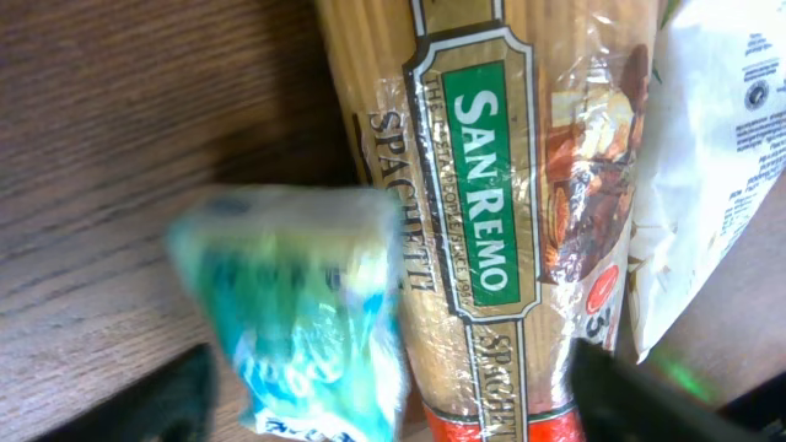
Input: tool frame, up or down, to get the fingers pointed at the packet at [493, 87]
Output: Up.
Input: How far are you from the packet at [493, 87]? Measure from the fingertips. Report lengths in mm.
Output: About 66 mm.
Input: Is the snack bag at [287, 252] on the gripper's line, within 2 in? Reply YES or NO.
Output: YES.
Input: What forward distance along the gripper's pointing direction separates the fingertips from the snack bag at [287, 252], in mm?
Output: About 7 mm.
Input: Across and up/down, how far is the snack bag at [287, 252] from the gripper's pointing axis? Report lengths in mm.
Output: Left by 23 mm; up by 27 mm.
